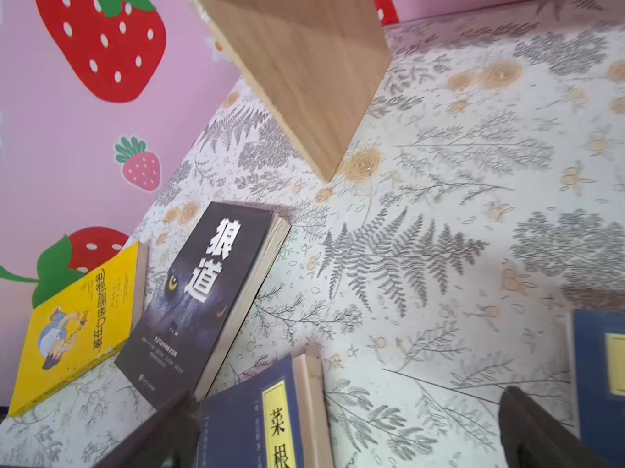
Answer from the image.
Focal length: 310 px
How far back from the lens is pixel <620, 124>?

approx. 22.2 centimetres

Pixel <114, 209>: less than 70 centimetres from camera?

yes

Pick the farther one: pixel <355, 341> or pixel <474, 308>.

pixel <355, 341>

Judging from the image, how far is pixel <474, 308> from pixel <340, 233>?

approx. 14.7 centimetres

